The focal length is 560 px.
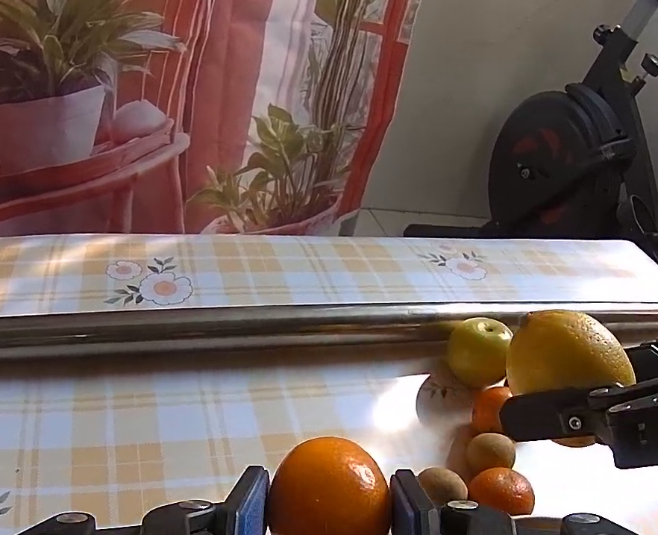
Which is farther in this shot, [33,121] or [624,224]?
[624,224]

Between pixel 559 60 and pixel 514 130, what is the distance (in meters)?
0.299

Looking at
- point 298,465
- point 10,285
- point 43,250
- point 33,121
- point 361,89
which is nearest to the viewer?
point 298,465

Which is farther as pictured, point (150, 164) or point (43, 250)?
point (150, 164)

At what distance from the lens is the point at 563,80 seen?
1.512m

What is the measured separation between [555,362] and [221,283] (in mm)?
266

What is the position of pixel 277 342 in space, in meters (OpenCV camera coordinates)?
(-0.032, 0.046, 0.347)

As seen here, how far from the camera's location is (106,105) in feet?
1.922

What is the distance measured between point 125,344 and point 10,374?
75mm

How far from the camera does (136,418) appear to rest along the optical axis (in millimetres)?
290

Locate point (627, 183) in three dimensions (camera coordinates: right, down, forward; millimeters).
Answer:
(661, -208, 1116)

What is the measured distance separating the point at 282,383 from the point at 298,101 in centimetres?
62.9

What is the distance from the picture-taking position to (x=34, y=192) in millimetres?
563

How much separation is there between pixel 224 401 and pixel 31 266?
19.8 cm

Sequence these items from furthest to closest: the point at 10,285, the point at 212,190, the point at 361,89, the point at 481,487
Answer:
the point at 361,89
the point at 212,190
the point at 10,285
the point at 481,487

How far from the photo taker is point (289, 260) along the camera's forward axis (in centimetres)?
45.6

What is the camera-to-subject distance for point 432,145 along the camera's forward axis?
5.074 feet

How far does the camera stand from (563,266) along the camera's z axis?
562 mm

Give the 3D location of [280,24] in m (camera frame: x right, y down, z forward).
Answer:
(-0.068, -0.352, 0.749)

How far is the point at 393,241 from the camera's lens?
20.81 inches

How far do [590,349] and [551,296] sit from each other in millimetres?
305

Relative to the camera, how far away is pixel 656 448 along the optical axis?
140 millimetres

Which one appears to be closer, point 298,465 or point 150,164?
point 298,465
